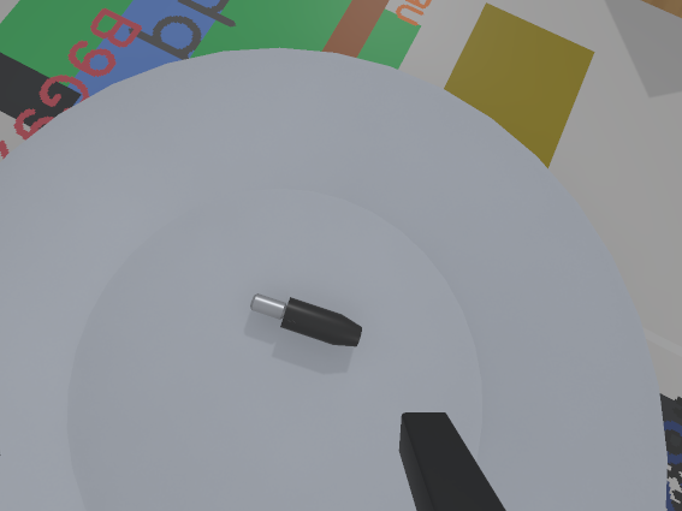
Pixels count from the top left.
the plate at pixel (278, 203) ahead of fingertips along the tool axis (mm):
67
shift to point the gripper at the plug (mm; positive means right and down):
(24, -4)
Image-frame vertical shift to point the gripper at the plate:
up
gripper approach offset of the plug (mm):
40
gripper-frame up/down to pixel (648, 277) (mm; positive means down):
-9
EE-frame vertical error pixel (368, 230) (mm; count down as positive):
-26
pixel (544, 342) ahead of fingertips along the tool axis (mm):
41
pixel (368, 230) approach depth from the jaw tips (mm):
63
